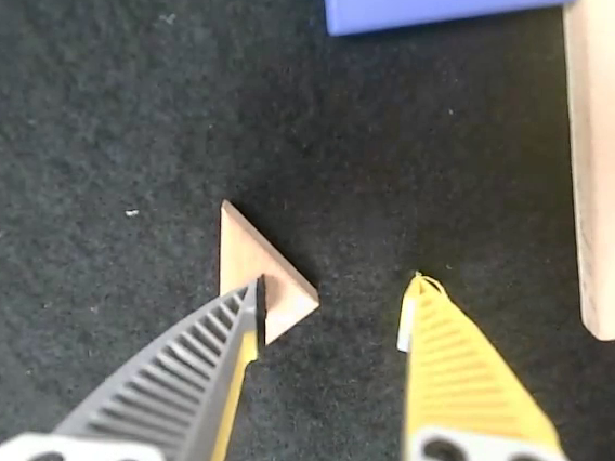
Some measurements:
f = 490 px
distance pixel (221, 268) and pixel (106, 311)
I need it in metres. ~0.035 m.
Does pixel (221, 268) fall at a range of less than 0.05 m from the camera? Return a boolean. False
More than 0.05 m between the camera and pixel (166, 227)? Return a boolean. True
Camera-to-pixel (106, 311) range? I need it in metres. ~0.130 m.
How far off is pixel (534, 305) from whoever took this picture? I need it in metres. ~0.133 m.
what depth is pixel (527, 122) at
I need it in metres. ~0.113 m.
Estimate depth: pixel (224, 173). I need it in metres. ~0.115 m.
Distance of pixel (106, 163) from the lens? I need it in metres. ~0.113 m.
